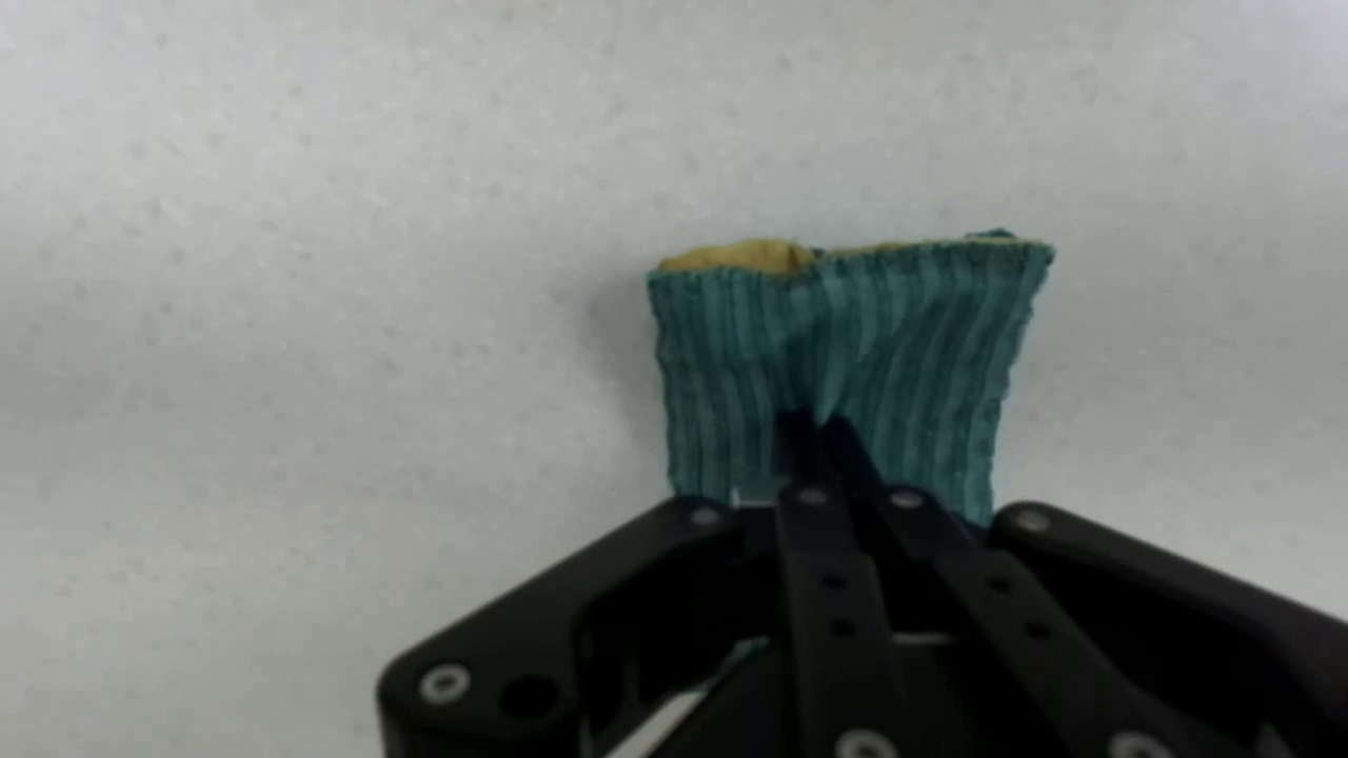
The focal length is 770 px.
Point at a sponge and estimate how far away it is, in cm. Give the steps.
Position in the image: (915, 338)
Opposite edges: (655, 349), (1008, 378)
Span in pixels = sqrt((1008 - 655)^2 + (378 - 349)^2) = 354 px
True span ≈ 7.3 cm
Distance = focal length * true span / span in pixels = 770 * 7.3 / 354 = 15.9 cm
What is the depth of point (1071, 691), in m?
0.077
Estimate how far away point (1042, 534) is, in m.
0.117
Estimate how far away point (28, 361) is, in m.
0.188
